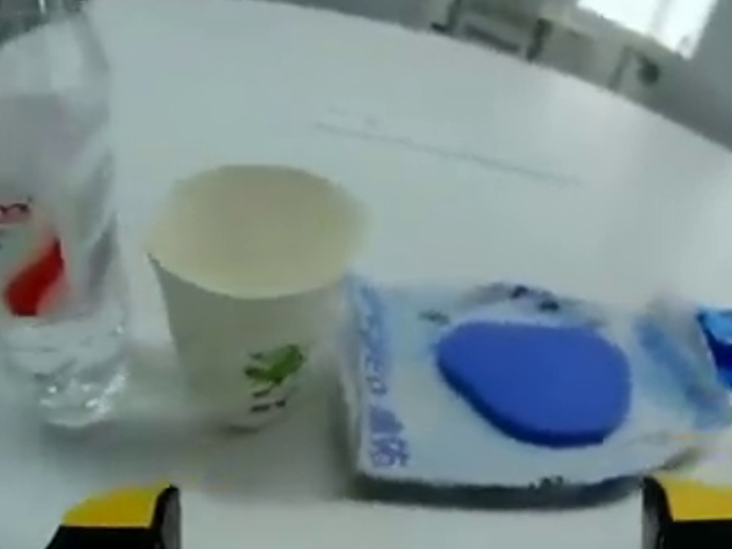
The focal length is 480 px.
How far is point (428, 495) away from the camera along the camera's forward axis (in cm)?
17.3

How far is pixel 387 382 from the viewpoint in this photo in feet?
0.633

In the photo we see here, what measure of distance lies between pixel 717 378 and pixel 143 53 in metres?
0.626

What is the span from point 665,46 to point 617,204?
3.175m

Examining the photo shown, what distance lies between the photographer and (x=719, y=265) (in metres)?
0.412

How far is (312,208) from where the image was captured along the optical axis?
170mm

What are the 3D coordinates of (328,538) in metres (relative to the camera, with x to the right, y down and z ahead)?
(-0.014, 0.093, 0.152)

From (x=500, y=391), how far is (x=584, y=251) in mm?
195

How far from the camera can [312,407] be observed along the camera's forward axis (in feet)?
0.636

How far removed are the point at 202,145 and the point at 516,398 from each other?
0.278m

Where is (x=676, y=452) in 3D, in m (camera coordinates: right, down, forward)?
(0.154, 0.089, 0.191)

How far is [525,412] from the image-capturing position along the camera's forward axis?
0.196 m

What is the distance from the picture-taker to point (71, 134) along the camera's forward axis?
0.324 feet

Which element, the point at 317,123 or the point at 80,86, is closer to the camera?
the point at 80,86

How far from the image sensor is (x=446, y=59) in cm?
72.9

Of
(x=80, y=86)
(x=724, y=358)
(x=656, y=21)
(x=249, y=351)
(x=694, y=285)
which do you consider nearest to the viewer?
(x=80, y=86)

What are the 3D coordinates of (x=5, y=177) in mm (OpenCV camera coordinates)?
(-85, -23, 88)

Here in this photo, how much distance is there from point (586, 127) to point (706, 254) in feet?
0.985

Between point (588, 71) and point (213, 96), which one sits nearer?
point (213, 96)

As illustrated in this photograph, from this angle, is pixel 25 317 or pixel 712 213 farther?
pixel 712 213

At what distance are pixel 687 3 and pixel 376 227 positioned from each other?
3.461m

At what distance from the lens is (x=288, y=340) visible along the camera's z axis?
140mm

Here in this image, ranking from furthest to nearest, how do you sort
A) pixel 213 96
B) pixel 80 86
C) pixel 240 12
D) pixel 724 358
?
pixel 240 12
pixel 213 96
pixel 724 358
pixel 80 86
